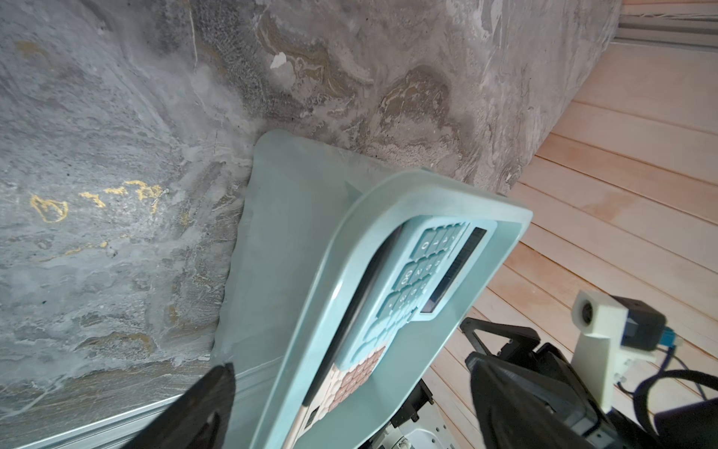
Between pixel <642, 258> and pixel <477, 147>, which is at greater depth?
pixel <642, 258>
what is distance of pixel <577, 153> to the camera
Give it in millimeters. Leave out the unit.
560
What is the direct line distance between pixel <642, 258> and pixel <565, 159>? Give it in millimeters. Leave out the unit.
232
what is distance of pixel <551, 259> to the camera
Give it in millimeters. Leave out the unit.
588
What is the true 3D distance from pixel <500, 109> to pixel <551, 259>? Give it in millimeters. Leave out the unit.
401
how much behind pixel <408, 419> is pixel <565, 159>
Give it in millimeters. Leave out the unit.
136
